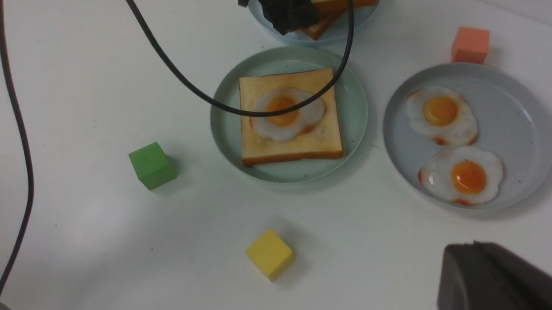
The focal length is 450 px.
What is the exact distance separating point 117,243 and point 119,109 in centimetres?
17.6

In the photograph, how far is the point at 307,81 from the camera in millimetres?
540

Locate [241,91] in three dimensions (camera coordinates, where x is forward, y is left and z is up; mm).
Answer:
(546, 41, 76)

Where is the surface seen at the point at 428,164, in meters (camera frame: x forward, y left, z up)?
(0.504, -0.172, -0.011)

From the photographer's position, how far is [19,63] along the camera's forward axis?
0.634 m

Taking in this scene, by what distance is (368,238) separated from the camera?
0.481 metres

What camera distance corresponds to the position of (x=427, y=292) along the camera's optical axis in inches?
17.78

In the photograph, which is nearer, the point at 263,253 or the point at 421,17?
the point at 263,253

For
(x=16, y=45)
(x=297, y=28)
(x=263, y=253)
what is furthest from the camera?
(x=16, y=45)

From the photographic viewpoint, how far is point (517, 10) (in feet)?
1.949

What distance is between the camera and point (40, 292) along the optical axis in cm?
49.3

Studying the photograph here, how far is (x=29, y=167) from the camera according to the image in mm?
540

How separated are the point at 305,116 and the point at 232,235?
0.512ft

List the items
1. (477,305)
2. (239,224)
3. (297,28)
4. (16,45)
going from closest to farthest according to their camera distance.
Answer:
(477,305) < (239,224) < (297,28) < (16,45)

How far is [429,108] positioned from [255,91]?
207 mm

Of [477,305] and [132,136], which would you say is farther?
[132,136]

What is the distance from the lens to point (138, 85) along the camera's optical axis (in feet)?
1.960

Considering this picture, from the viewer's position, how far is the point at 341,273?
468 mm

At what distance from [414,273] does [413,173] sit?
112mm

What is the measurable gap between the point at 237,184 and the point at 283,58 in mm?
175

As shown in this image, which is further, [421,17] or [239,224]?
[421,17]

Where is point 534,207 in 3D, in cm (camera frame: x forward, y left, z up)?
(47.9, -27.8, -5.6)

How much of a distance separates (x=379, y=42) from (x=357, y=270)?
0.302m
